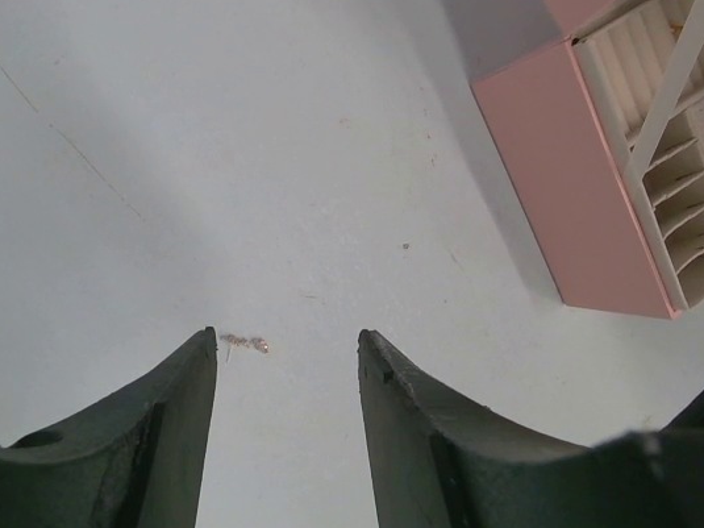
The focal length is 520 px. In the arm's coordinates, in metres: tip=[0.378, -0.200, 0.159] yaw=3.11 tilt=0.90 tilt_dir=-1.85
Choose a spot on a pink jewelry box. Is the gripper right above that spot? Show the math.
Pink jewelry box: at (598, 117)
Going straight down, the gripper lands at: (211, 308)
Error right in the picture ≈ 0.196 m
Error up in the picture ≈ 0.100 m
Picture right, in the arm's axes = (cos(yaw), sin(yaw)) = (cos(3.11), sin(3.11)) = (-1.000, 0.032)
Picture up, in the arm's axes = (-sin(yaw), cos(yaw)) = (-0.032, -1.000)
Move = error right × picture right + error up × picture up = 0.196 × (-1.000, 0.032) + 0.100 × (-0.032, -1.000) = (-0.199, -0.094) m
New position = tip + move = (0.378, -0.200) + (-0.199, -0.094) = (0.179, -0.294) m
Distance to move = √((-0.199)² + (-0.094)²) = 0.220 m
Lined up (within 0.02 m)? 0.220 ≥ 0.02, so no
